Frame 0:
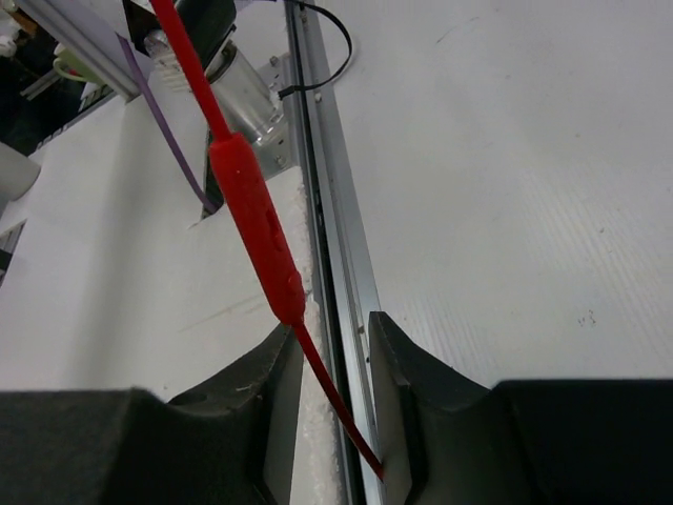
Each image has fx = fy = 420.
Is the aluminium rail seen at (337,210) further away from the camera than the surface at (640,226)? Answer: yep
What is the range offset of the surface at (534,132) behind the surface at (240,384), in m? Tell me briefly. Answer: It's 0.206 m farther away.
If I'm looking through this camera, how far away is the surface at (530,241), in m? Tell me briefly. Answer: Around 0.256 m.
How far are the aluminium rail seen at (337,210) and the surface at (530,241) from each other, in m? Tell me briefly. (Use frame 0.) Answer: 0.156 m
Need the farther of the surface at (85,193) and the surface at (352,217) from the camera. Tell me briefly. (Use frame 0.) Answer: Farther: the surface at (85,193)
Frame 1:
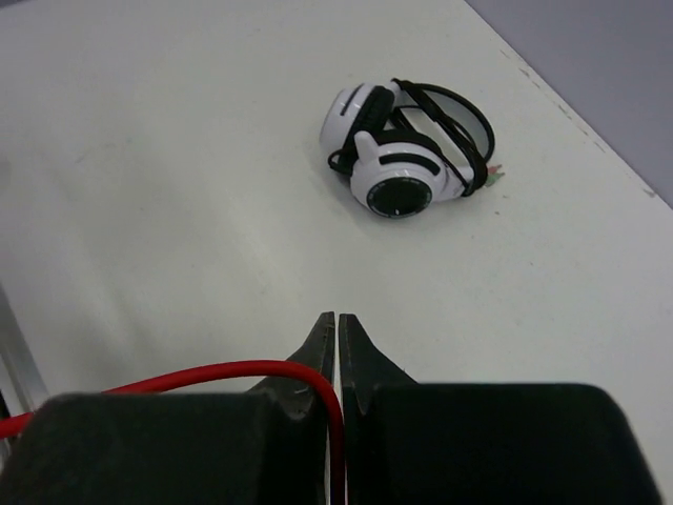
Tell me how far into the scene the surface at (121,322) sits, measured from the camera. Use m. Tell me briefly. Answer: Close to 0.394 m.
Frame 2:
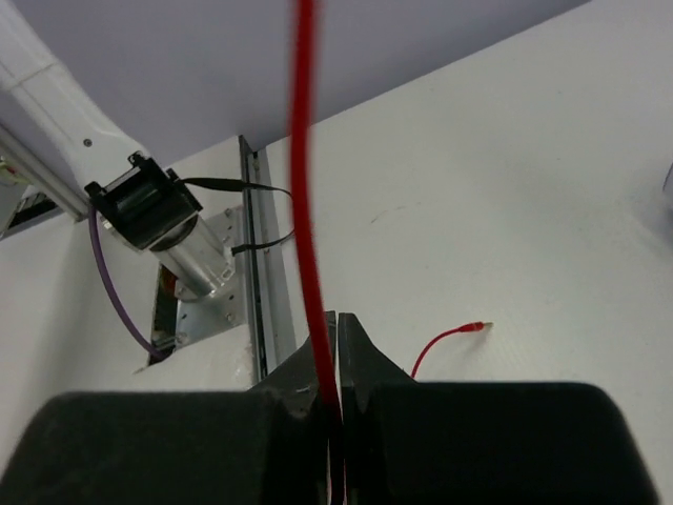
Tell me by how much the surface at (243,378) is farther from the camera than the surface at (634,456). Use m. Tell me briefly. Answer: Around 0.361 m deeper.
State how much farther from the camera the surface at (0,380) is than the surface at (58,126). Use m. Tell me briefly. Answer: 0.179 m, approximately.
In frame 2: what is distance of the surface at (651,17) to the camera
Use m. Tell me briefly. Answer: The camera is 0.537 m from the surface at (651,17).
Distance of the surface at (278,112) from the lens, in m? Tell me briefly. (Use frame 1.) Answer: 0.506 m.
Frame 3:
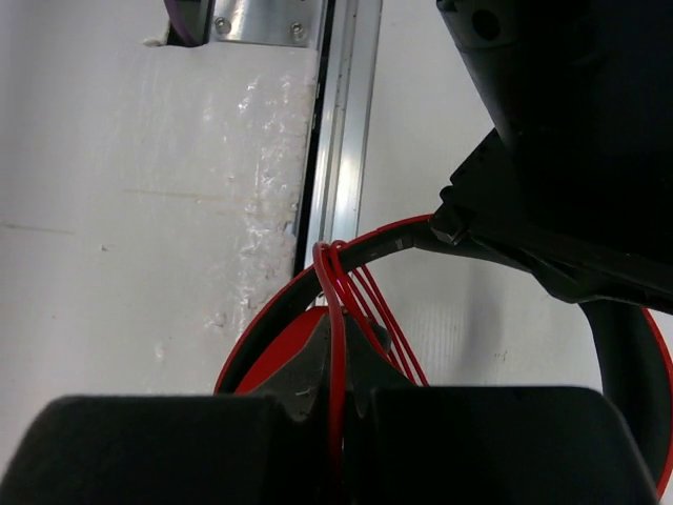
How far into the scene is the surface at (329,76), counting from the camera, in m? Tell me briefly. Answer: About 0.325 m.
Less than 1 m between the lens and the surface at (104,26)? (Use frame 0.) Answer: yep
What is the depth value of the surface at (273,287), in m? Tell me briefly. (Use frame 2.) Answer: Looks like 0.465 m.
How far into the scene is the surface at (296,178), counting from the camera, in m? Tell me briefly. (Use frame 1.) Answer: Around 0.474 m.
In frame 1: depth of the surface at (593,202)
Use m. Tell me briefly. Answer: 0.510 m from the camera.
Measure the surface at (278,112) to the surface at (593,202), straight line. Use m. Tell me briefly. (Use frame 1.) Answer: ~0.406 m
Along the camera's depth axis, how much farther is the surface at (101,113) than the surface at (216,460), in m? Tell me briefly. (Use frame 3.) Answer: Around 0.301 m deeper.
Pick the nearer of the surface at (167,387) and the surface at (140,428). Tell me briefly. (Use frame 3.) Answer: The surface at (140,428) sits closer.
